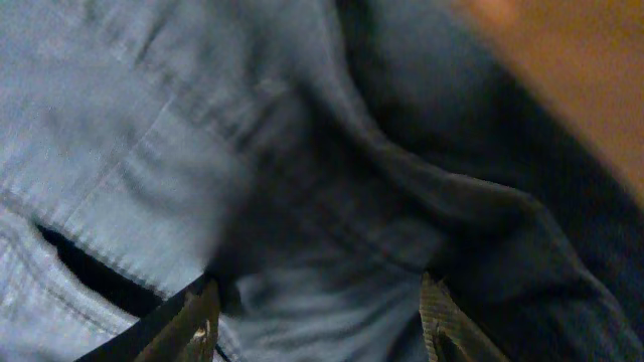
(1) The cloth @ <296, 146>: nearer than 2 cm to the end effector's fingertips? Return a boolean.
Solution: false
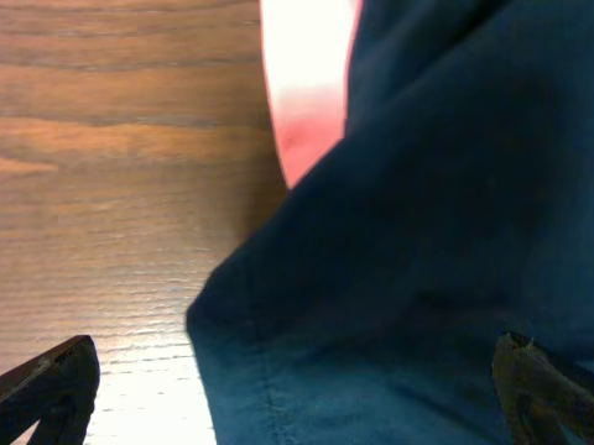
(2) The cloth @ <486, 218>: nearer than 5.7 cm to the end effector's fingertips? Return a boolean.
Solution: false
